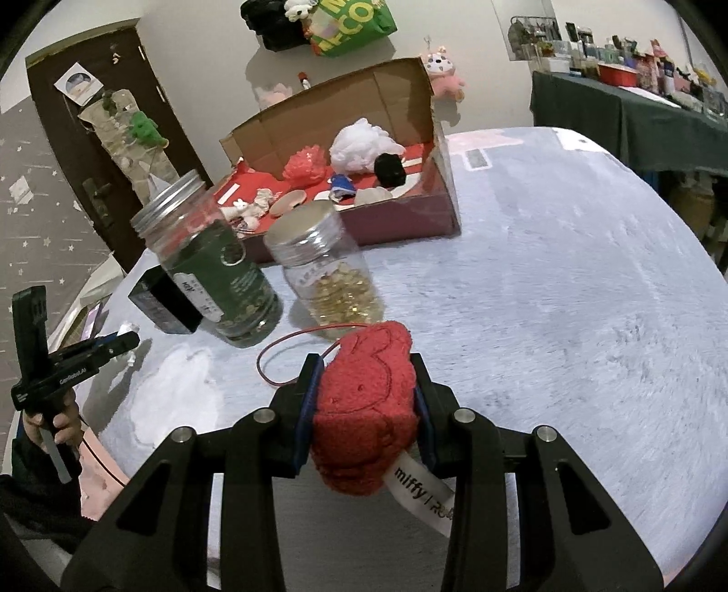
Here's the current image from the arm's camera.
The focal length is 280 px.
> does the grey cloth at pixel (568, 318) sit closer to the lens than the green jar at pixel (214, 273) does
Yes
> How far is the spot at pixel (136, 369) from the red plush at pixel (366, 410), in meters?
Best guess: 0.307 meters.
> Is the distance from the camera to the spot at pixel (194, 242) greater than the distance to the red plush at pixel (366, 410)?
Yes
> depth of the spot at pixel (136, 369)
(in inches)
It's about 9.3 inches away.
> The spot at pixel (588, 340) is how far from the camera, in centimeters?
10.9 centimeters, roughly.
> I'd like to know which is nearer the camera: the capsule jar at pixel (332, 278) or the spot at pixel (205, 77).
The capsule jar at pixel (332, 278).
